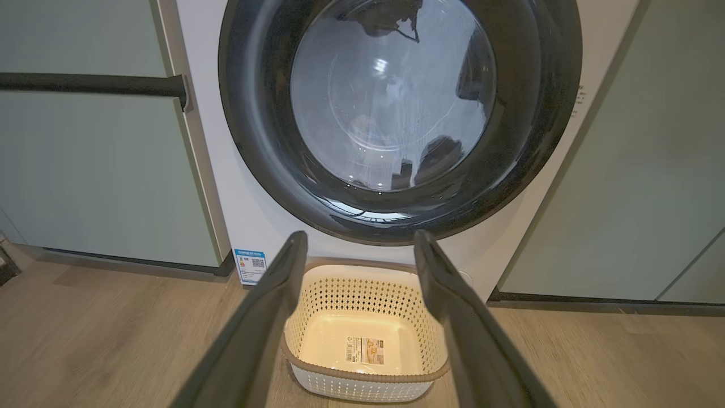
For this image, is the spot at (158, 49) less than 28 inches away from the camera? yes
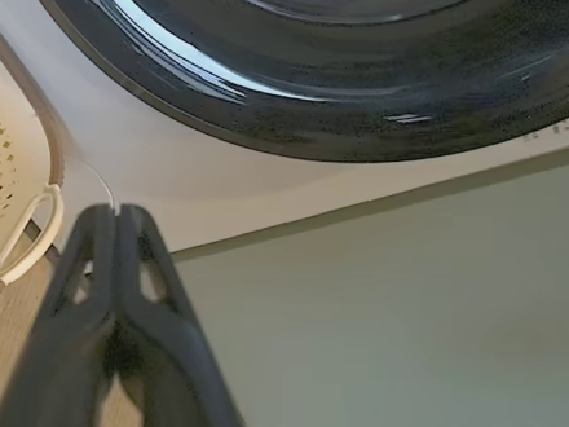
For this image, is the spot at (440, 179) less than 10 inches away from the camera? no
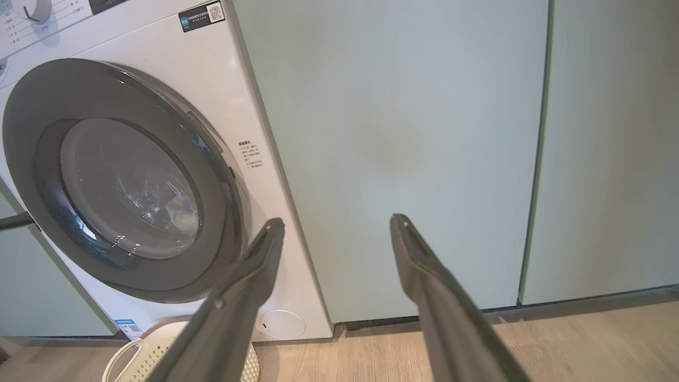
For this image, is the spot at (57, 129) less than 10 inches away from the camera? no
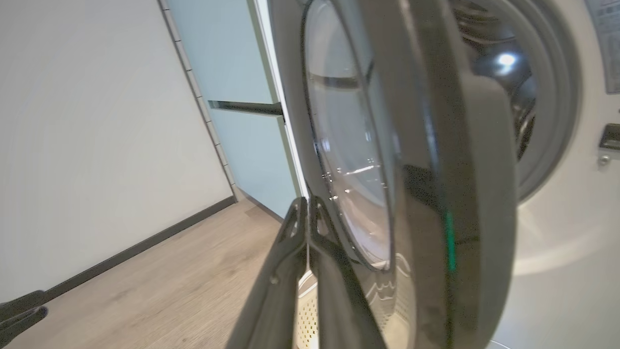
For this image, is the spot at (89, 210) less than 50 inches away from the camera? yes
